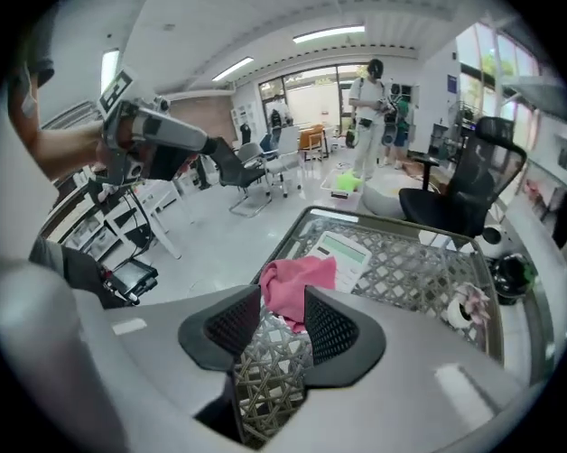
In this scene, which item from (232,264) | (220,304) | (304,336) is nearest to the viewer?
(220,304)

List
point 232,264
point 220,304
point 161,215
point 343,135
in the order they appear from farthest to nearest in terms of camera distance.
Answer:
point 343,135
point 161,215
point 232,264
point 220,304

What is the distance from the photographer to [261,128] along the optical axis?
3.90 m

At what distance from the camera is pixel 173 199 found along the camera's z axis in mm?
2687

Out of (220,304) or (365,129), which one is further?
(365,129)

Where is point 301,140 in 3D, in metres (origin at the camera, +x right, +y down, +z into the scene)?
(0.324, -1.582, 2.198)

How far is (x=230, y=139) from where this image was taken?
4167 millimetres

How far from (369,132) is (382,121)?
0.20 meters

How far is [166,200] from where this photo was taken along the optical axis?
8.321 feet

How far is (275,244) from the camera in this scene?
1.28 m

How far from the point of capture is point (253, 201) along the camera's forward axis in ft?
6.39

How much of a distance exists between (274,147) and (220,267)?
2153 mm

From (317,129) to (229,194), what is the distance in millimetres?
2064

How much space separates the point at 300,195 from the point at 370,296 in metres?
1.77

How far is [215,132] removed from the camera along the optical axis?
3.61 meters

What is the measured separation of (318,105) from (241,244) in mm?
4159

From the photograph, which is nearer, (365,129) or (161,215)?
(365,129)

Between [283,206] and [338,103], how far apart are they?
11.649 feet

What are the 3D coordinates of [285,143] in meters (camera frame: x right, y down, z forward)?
(0.031, -1.154, 1.697)

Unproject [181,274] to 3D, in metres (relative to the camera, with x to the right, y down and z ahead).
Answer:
(-0.993, 0.479, 1.097)

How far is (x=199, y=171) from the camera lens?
3019 mm

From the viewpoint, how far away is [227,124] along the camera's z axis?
12.637 ft
